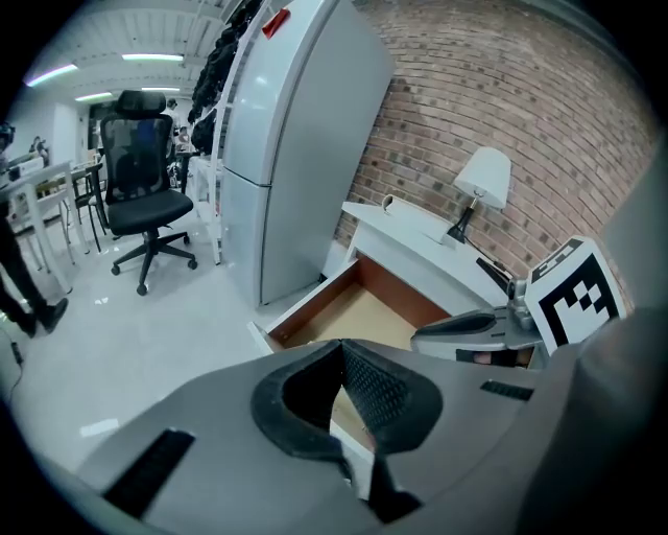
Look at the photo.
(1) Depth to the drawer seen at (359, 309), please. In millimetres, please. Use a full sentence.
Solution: The drawer seen at (359, 309) has a depth from the camera of 418 mm.
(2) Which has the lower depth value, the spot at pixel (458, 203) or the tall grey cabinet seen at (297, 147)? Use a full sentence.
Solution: Weighing the spot at pixel (458, 203) against the tall grey cabinet seen at (297, 147) for camera distance, the nearer is the tall grey cabinet seen at (297, 147).
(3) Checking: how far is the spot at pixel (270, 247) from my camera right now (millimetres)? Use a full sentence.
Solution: Measured from the camera, the spot at pixel (270, 247) is 669 mm away.
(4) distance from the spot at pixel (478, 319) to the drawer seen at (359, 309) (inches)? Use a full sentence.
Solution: The Euclidean distance from the spot at pixel (478, 319) to the drawer seen at (359, 309) measures 12.3 in.
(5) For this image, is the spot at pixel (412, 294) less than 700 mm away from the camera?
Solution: yes
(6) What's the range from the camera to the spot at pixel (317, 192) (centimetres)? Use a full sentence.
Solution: The z-distance from the camera to the spot at pixel (317, 192) is 69.3 cm.
